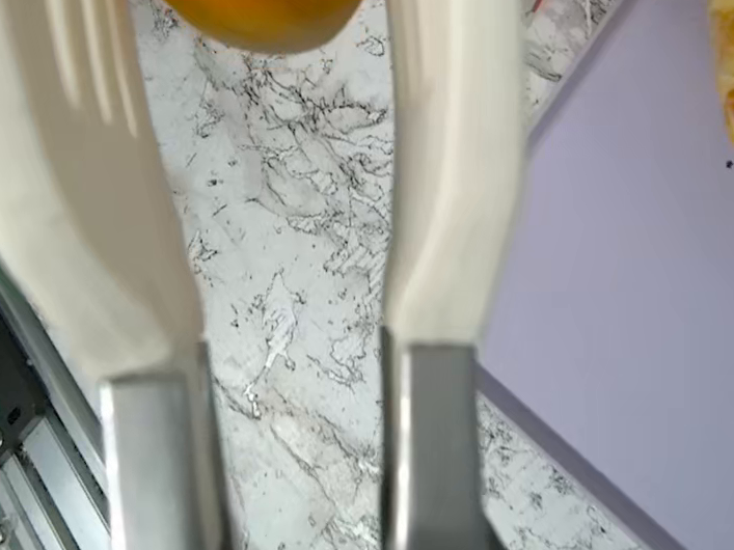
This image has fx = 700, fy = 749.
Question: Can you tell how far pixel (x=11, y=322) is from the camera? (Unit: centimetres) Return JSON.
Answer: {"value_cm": 44.5}

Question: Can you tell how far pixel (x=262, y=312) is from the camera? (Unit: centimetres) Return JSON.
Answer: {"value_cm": 38.9}

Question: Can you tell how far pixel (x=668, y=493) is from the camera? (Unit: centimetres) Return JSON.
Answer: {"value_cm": 32.3}

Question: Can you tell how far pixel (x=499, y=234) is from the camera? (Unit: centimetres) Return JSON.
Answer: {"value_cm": 6.1}

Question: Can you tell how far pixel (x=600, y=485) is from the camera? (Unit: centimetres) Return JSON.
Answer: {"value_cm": 33.0}

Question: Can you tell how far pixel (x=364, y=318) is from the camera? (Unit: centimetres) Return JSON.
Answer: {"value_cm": 37.0}

